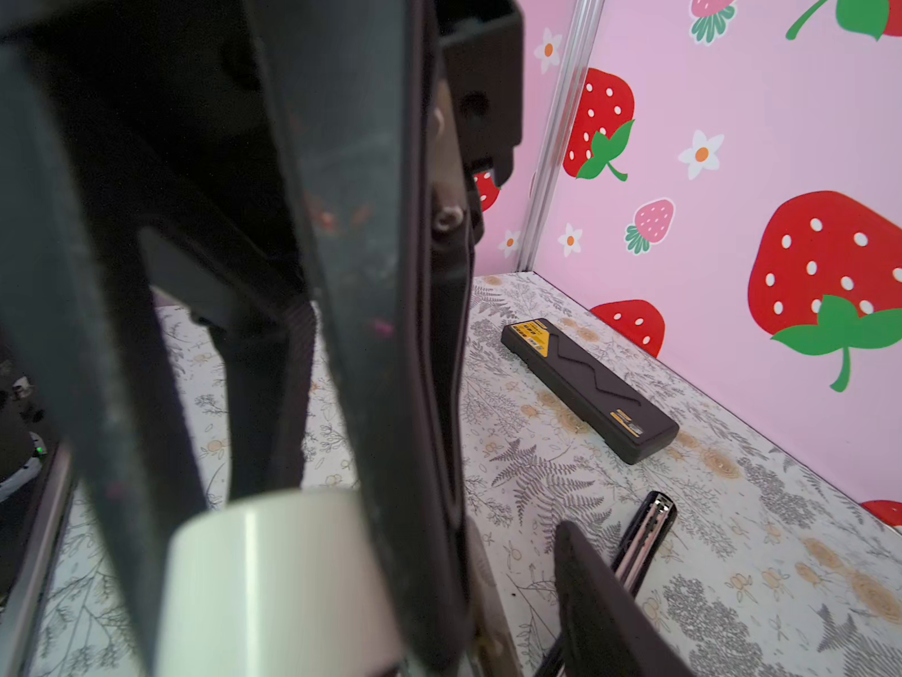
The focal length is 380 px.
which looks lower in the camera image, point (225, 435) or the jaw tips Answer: The jaw tips
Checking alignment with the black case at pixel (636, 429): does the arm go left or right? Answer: Right
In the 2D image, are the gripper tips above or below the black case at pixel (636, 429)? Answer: Below
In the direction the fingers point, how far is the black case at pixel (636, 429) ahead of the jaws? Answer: 273 millimetres
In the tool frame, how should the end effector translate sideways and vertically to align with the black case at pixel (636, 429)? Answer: Right by 206 millimetres; down by 201 millimetres
